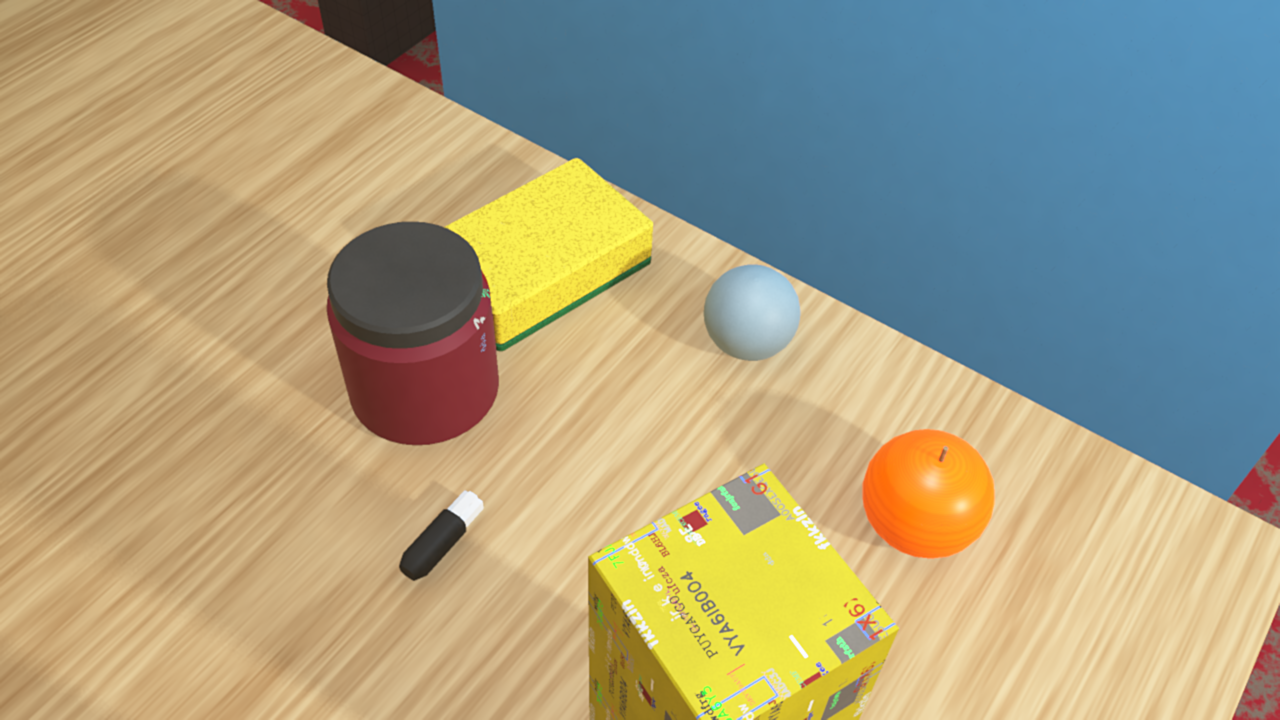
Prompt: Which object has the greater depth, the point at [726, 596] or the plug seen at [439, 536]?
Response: The farther one is the plug seen at [439, 536].

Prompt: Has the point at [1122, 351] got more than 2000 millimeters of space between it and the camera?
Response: no

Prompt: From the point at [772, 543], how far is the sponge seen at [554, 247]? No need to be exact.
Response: Roughly 337 millimeters.

